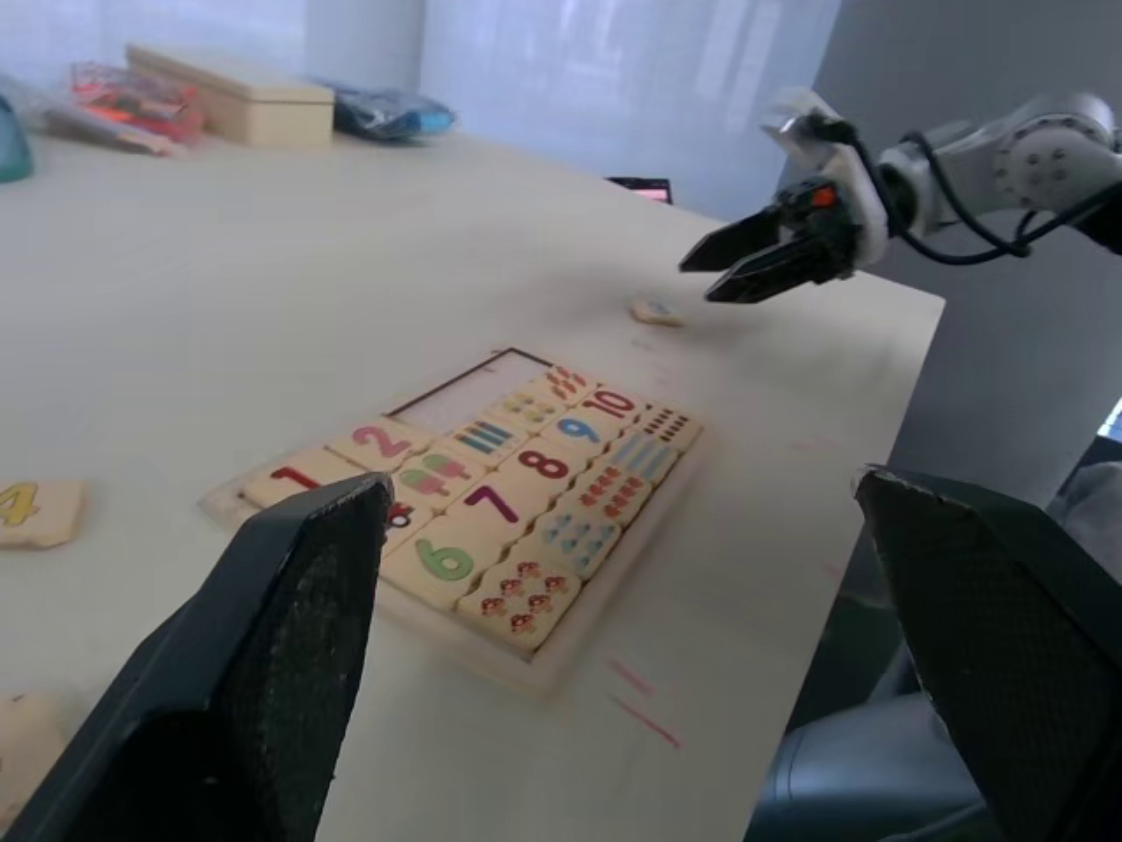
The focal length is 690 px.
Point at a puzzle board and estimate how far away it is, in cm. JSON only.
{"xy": [535, 472], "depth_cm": 27.7}
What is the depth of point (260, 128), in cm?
64.5
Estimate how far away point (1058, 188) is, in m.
0.419
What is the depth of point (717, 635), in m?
0.228
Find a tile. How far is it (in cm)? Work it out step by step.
Location: (309, 469)
Opposite edges: (242, 494), (341, 459)
Size in pixels = √((341 − 242)² + (494 − 459)²) = 105 px
Real size ≈ 3.7 cm
Depth = focal length × real size ÷ size in pixels = 690 × 3.7 ÷ 105 = 24.3 cm
